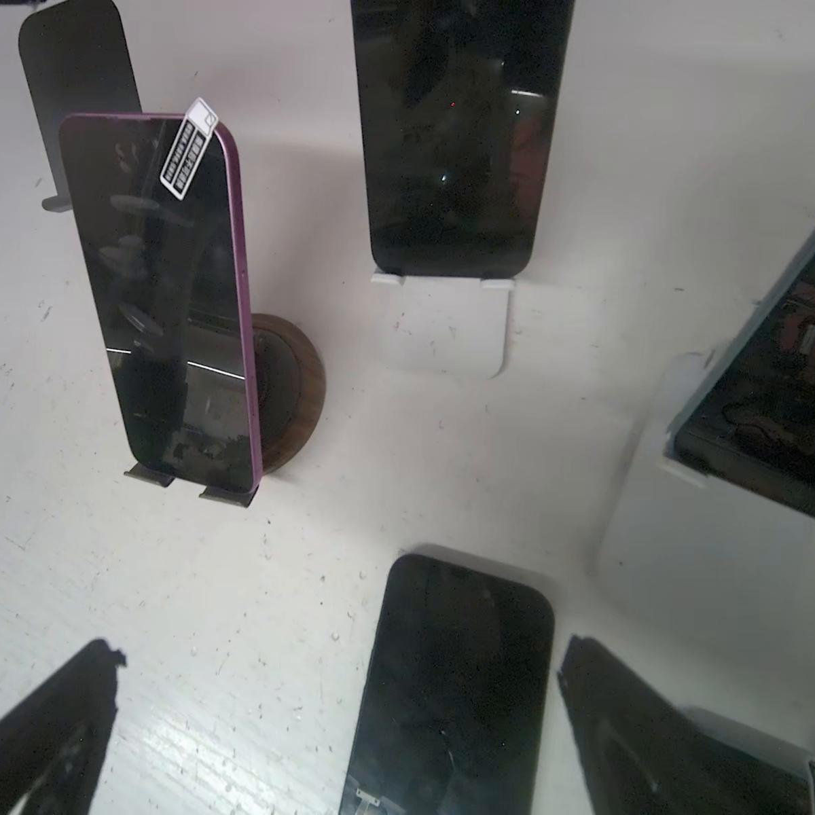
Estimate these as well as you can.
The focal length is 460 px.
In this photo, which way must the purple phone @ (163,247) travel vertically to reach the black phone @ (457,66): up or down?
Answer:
up
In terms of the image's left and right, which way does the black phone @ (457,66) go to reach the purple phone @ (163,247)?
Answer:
left
